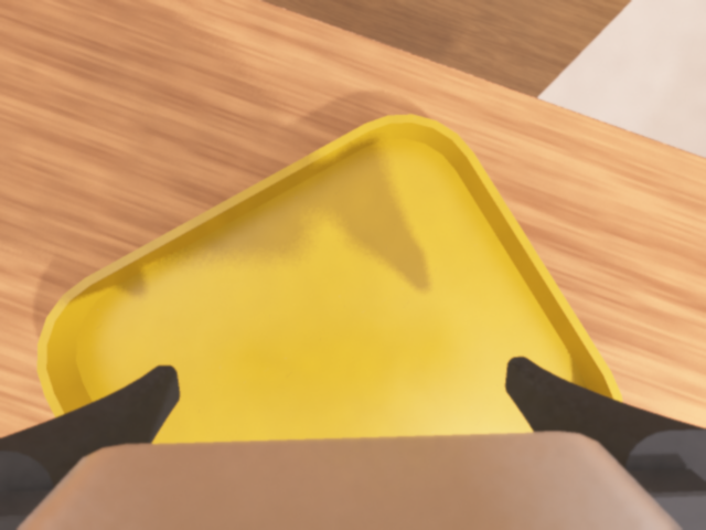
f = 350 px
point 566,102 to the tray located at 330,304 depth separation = 87.5 centimetres
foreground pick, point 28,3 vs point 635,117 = Point 28,3
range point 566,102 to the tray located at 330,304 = 118.9 centimetres
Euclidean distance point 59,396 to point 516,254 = 19.4 centimetres
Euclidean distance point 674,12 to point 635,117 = 36.4 centimetres
